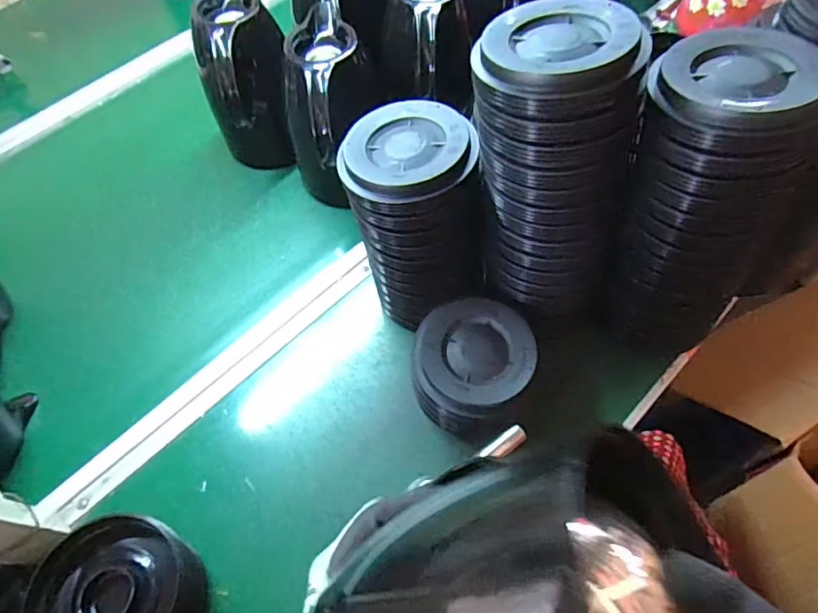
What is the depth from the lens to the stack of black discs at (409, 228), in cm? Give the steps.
Opposite edges: (391, 102), (456, 298)
Actual span across the view ≈ 20.9 cm
Span in the image = √((456 − 391)² + (298 − 102)²) = 206 px
Focal length ≈ 540 px
Depth = focal length × actual span ÷ span in the image = 540 × 20.9 ÷ 206 = 54.8 cm
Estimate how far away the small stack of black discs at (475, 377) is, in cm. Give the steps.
Opposite edges: (475, 297), (475, 440)
Actual span across the view ≈ 14.4 cm
Span in the image = 440 − 297 = 143 px
Depth = focal length × actual span ÷ span in the image = 540 × 14.4 ÷ 143 = 54.4 cm
